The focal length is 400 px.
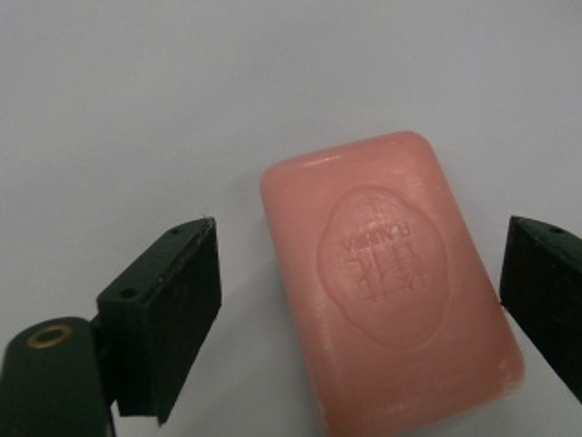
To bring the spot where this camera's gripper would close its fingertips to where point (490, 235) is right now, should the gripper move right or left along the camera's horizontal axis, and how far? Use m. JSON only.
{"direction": "right", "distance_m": 0.049}

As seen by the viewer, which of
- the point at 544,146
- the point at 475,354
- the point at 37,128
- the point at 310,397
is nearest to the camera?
the point at 475,354

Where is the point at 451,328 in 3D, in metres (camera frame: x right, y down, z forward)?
(0.040, 0.027, 0.095)

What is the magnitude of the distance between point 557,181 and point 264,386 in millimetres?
121

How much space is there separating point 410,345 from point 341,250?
29 mm

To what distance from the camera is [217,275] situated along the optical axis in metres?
0.096

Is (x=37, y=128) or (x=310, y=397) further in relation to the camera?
(x=37, y=128)

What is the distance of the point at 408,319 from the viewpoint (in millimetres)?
96

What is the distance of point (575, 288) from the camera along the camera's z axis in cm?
6.9

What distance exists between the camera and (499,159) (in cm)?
13.8

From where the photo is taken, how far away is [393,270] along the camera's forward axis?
10.1cm

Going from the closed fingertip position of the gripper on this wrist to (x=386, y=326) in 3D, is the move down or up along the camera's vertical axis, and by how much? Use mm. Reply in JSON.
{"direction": "down", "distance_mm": 19}

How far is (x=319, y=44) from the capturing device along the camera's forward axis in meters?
0.162

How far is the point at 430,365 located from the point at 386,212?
0.040 metres

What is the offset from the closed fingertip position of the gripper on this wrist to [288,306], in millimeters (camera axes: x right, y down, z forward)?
(-19, 21, 14)

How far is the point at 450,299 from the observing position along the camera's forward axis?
0.097 metres

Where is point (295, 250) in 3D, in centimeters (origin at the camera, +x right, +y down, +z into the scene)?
(0.1, 0.9, 10.7)

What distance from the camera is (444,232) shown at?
103 mm

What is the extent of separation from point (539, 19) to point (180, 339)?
7.21 inches

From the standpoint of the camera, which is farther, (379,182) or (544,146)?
(544,146)

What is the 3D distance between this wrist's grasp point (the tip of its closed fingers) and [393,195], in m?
0.018

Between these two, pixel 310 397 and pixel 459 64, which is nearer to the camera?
pixel 310 397

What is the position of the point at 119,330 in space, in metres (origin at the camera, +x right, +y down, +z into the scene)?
(-0.028, 0.018, 0.067)

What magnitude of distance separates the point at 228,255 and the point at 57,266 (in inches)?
2.30

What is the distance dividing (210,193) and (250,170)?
1.7cm

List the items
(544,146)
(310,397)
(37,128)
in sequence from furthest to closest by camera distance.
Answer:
(37,128), (544,146), (310,397)

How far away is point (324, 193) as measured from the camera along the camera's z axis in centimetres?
11.0
